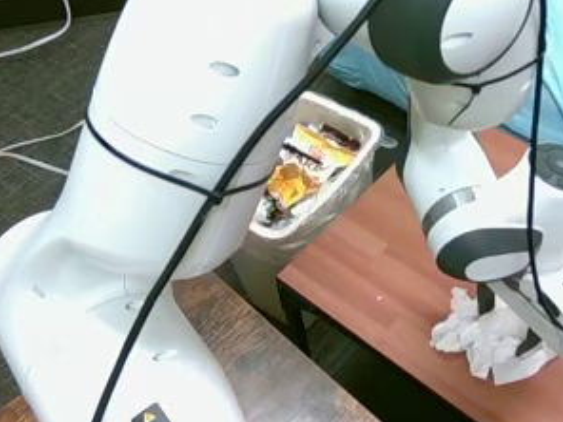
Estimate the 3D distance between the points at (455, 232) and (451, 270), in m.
0.041
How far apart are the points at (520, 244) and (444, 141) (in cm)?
13.1
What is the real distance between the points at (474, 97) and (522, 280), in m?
0.346
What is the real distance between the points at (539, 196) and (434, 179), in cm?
10.9
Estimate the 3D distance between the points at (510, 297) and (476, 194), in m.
0.223
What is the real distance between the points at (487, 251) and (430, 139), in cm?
12.7
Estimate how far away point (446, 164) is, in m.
0.774
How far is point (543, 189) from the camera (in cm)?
72.6
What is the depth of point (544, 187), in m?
0.725
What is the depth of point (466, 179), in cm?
75.9
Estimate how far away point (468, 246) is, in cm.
72.0
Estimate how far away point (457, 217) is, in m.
0.735
